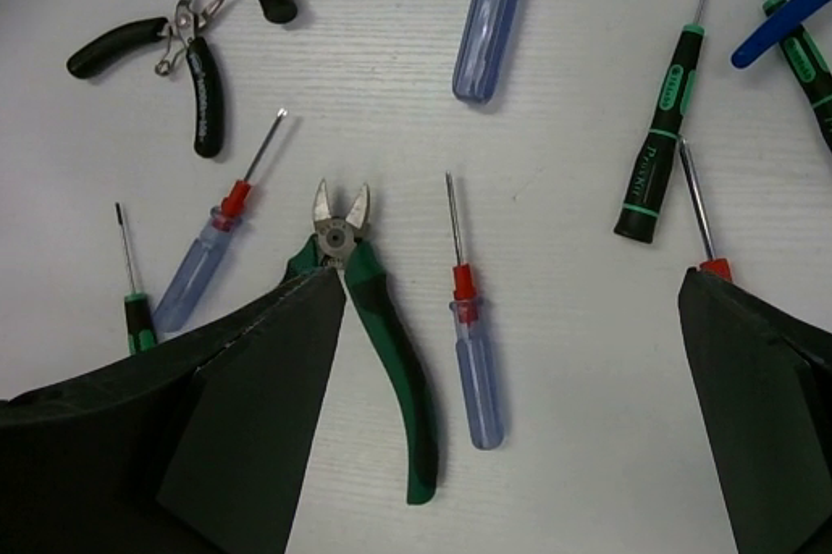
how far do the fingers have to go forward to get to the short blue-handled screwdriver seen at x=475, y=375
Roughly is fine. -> Looks like 4 centimetres.
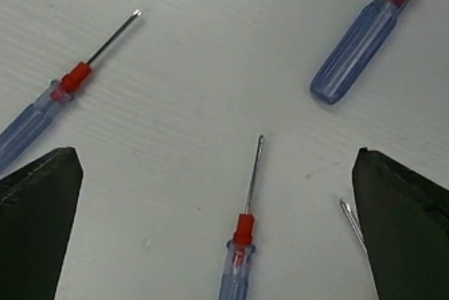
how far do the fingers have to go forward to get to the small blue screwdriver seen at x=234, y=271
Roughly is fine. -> Looks like 3 centimetres.
